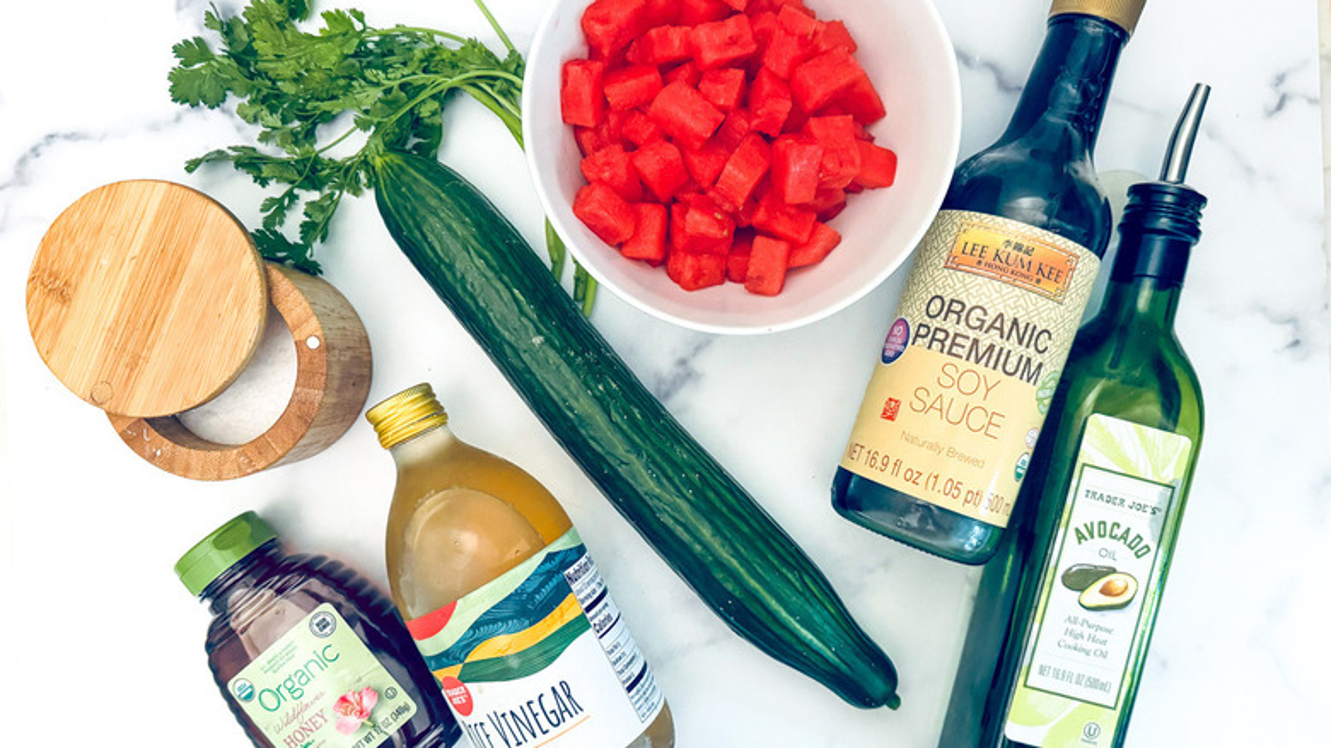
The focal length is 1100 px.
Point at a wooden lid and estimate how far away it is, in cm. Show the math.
Pixel: (147, 298)
Endpoints: (28, 294), (267, 301)
Size in pixels = √((267 - 28)² + (301 - 294)²) = 239 px
True size ≈ 9.5 cm
Distance = focal length × true size / size in pixels = 1100 × 9.5 / 239 = 43.7 cm
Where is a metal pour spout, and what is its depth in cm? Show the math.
Pixel: (1185, 137)
Endpoints: (1169, 181), (1203, 84)
Size in pixels = √((1203 - 1169)² + (181 - 84)²) = 103 px
True size ≈ 4.0 cm
Distance = focal length × true size / size in pixels = 1100 × 4.0 / 103 = 42.7 cm
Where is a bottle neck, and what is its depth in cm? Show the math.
Pixel: (1070, 79)
Endpoints: (1016, 139), (1103, 19)
Size in pixels = √((1103 - 1016)² + (139 - 19)²) = 148 px
True size ≈ 5.5 cm
Distance = focal length × true size / size in pixels = 1100 × 5.5 / 148 = 40.9 cm
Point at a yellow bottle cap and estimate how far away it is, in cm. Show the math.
Pixel: (406, 415)
Endpoints: (374, 427), (437, 403)
Size in pixels = √((437 - 374)² + (427 - 403)²) = 67 px
True size ≈ 2.6 cm
Distance = focal length × true size / size in pixels = 1100 × 2.6 / 67 = 42.7 cm
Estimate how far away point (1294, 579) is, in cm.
49.3
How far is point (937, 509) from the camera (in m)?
0.423
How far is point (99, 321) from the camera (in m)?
0.437
